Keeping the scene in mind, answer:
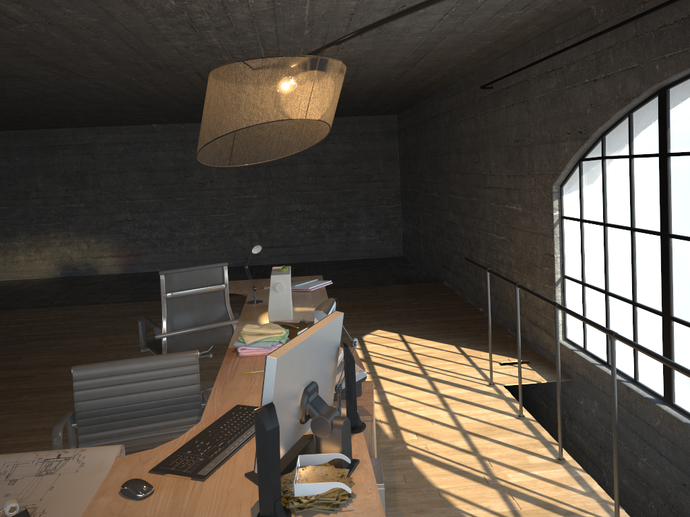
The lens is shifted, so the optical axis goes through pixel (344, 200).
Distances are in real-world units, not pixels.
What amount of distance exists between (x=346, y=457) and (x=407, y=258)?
8982 millimetres

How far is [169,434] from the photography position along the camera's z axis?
245 centimetres

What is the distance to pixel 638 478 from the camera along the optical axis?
11.4 feet

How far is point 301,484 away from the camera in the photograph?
1475 millimetres

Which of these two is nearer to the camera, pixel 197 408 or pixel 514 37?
pixel 197 408

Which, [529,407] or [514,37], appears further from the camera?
[529,407]

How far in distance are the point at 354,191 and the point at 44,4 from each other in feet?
26.1

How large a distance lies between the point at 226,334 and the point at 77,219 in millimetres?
7704

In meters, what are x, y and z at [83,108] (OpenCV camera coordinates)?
(-3.34, -1.18, 7.59)

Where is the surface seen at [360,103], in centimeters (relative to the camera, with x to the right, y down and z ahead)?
(23, -141, 859)

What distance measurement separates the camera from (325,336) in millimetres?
1773

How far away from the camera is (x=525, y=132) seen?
4.87 meters

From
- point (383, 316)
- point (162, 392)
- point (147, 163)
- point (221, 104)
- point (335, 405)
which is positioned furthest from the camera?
point (147, 163)

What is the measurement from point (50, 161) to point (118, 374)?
9133 mm

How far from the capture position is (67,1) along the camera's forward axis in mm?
3089

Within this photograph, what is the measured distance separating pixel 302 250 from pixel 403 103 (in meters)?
3.45

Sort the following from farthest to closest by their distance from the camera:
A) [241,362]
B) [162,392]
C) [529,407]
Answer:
[529,407] > [241,362] > [162,392]

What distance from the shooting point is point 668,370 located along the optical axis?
3.22m

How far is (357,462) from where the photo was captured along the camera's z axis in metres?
1.69

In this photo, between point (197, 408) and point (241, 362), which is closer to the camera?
point (197, 408)

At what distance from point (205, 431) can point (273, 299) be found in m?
1.43

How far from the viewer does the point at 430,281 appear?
8.76 m

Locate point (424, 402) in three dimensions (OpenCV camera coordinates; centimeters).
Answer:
(53, 135, 397)
